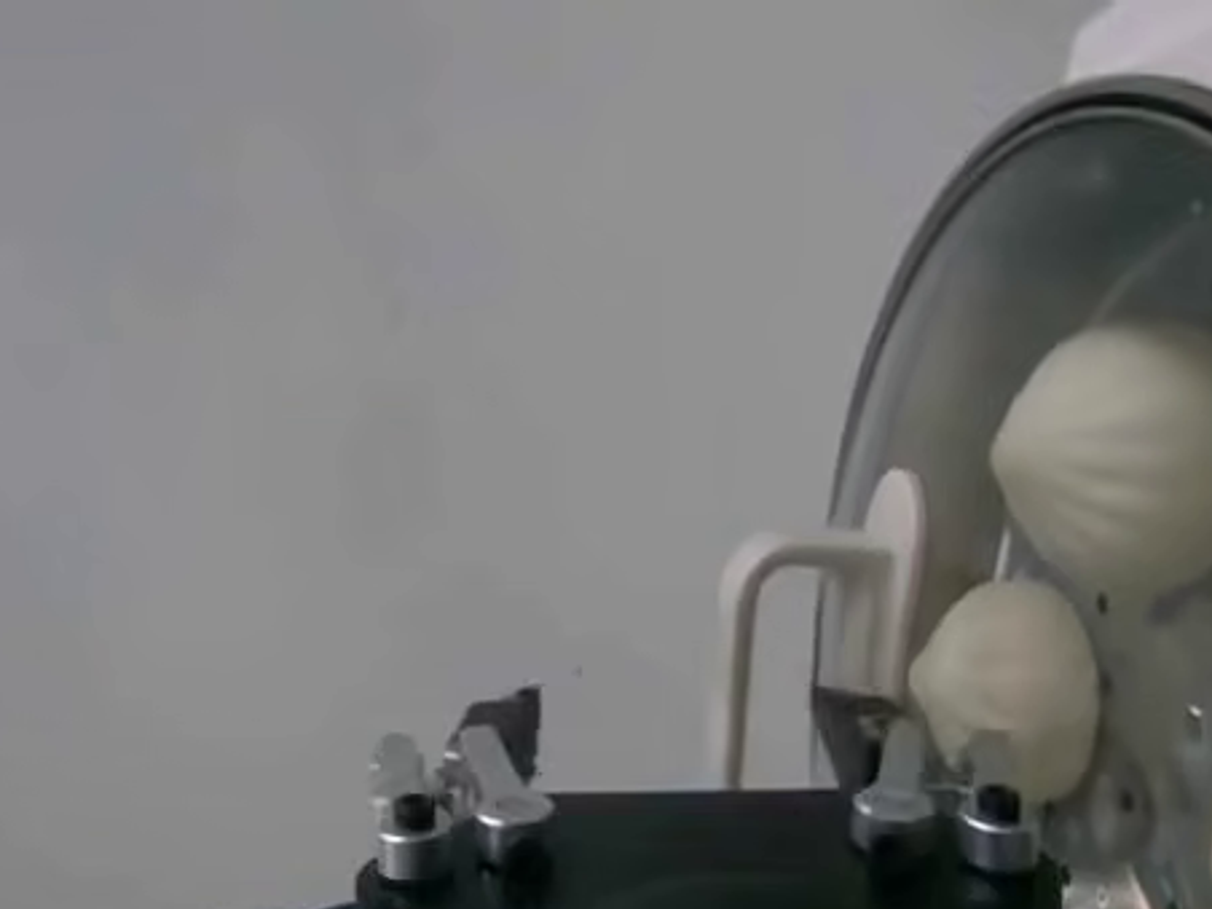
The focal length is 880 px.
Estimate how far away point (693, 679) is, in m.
0.597
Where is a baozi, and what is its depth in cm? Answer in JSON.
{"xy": [1122, 457], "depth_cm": 22.8}
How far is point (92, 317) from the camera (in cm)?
56.0
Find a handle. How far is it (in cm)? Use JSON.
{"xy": [872, 559], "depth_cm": 21.5}
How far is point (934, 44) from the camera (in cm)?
58.5
